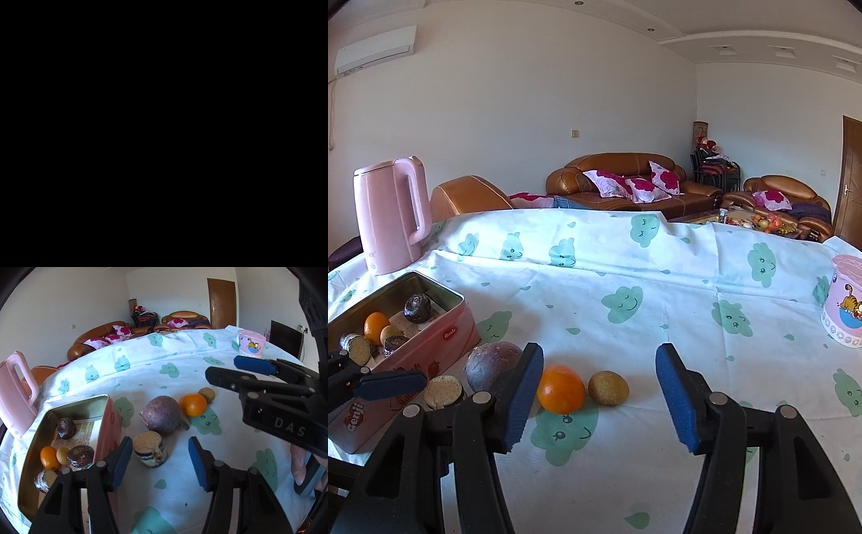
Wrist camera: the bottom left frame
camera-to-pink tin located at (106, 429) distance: 13 centimetres
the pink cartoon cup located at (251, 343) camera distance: 27 centimetres
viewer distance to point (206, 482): 6 centimetres
